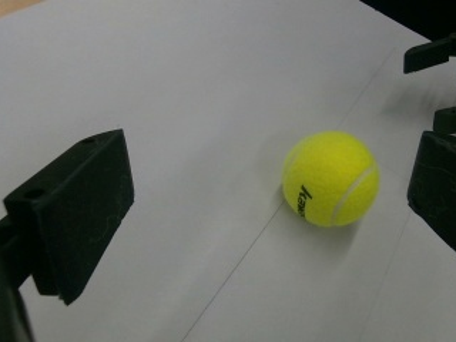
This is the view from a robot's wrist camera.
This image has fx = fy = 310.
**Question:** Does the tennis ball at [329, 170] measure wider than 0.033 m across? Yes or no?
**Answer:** yes

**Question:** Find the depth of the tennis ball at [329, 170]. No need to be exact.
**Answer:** roughly 19 cm

